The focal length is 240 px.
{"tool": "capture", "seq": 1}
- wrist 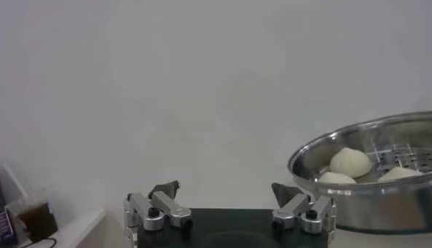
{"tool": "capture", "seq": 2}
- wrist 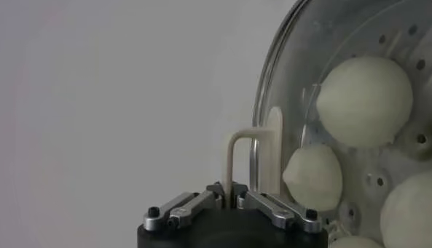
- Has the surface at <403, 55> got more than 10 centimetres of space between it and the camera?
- Yep.
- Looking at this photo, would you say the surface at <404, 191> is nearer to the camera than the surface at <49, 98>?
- Yep.
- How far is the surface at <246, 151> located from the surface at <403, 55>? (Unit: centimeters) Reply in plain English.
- As the crow flies, the surface at <246, 151> to the surface at <403, 55> is 31 centimetres.
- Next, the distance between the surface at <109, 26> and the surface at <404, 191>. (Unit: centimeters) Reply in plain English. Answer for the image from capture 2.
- Between the surface at <109, 26> and the surface at <404, 191>, the distance is 47 centimetres.
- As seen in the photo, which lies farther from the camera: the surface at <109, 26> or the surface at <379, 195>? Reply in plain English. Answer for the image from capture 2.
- Of the surface at <109, 26> and the surface at <379, 195>, the more remote from the camera is the surface at <109, 26>.
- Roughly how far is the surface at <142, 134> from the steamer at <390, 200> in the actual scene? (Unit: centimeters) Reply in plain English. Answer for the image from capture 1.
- The Euclidean distance from the surface at <142, 134> to the steamer at <390, 200> measures 58 centimetres.
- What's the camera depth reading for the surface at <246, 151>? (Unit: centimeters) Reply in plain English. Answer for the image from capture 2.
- From the lens, the surface at <246, 151> is about 46 centimetres away.
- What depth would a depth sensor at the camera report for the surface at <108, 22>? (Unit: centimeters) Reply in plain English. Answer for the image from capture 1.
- The surface at <108, 22> lies at roughly 65 centimetres from the camera.
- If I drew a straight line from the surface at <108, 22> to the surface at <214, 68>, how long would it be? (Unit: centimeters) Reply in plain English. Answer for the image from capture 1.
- The distance separating the surface at <108, 22> and the surface at <214, 68> is roughly 32 centimetres.
